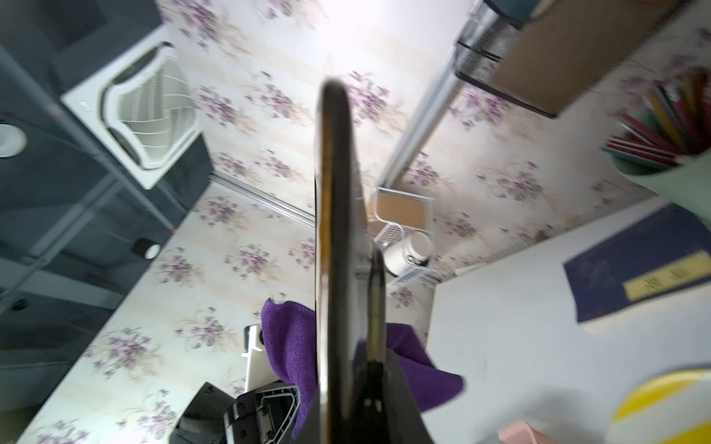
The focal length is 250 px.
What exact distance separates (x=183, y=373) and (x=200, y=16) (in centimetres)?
82.5

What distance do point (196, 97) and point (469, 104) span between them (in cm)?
67.6

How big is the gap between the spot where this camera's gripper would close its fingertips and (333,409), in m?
0.04

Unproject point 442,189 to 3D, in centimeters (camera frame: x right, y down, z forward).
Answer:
(21.6, -7.4, 63.7)

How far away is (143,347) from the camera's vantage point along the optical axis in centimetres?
70.0

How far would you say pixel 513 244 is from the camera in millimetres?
689

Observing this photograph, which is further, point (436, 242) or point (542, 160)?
point (436, 242)

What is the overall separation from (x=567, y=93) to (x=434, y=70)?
20.0cm

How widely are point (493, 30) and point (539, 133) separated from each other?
0.742 ft

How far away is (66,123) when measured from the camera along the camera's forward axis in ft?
4.84

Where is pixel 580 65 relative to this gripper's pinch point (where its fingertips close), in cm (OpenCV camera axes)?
(24.6, -21.2, 18.1)

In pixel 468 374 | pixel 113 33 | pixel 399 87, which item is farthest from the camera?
pixel 113 33

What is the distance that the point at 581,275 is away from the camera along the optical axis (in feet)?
1.47

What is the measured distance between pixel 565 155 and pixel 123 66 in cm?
232.3

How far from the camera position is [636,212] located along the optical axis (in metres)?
0.41

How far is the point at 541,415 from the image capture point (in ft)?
1.40

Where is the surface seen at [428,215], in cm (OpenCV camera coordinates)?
(18.1, -1.3, 63.7)

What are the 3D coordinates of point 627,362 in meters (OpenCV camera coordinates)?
(0.377, 0.185, 0.348)

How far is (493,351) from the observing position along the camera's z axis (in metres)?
0.58

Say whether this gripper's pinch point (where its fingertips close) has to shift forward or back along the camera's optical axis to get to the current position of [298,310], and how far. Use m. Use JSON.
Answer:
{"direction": "forward", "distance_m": 0.181}

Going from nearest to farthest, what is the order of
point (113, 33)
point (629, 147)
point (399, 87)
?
1. point (629, 147)
2. point (399, 87)
3. point (113, 33)

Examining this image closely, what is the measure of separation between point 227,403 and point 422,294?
784 millimetres

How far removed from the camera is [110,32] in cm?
162.6

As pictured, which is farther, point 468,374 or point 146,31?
point 146,31

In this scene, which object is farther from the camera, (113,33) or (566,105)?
(113,33)

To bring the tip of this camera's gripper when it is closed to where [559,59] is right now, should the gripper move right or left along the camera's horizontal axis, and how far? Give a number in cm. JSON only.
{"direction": "right", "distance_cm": 22.3}

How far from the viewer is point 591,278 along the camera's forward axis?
0.43 meters
